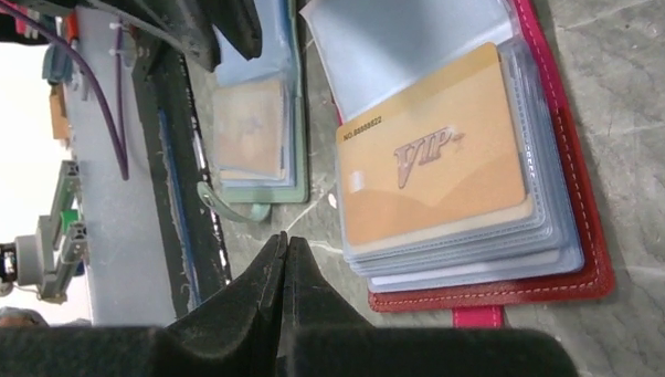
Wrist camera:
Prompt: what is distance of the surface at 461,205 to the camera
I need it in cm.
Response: 16.4 cm

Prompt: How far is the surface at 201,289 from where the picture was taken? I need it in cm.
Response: 39.3 cm

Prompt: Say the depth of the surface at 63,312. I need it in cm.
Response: 109.6 cm

